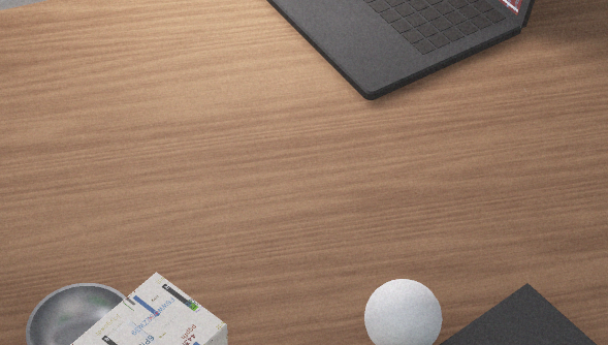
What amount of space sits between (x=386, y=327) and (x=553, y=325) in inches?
5.40

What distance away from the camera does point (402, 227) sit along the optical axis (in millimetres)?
949

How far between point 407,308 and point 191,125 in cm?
31.1

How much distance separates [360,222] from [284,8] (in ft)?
0.940

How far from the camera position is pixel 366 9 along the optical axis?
113.1 centimetres

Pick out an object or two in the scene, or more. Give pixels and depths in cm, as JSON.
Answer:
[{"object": "ball", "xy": [403, 317], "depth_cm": 81.8}]

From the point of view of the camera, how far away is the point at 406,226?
95.0 cm

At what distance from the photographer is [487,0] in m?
1.151

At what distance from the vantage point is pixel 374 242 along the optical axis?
936mm

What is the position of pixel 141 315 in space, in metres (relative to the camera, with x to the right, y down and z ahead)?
(-0.103, 0.091, 0.683)

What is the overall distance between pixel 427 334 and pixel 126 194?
0.304 meters

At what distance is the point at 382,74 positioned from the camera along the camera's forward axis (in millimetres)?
1064

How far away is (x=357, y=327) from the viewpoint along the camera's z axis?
0.876 metres

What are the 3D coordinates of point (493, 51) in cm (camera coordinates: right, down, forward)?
(19.6, -12.5, 111.4)

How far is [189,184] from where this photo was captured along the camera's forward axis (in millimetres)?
971
